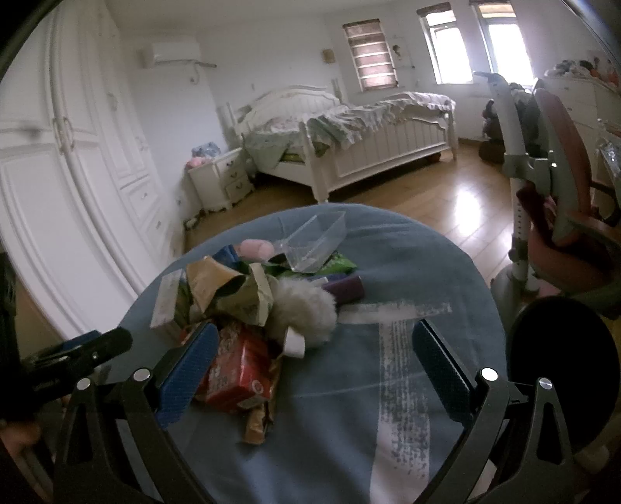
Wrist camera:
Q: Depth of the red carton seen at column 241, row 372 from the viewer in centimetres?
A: 17
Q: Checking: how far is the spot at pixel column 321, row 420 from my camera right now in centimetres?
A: 17
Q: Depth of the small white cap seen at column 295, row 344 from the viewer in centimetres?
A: 21
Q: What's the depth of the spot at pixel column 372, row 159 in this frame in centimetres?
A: 176
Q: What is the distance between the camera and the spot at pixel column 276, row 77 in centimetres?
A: 281
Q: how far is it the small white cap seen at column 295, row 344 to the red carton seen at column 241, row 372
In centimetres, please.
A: 6
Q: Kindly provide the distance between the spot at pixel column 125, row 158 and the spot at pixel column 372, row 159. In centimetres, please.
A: 177
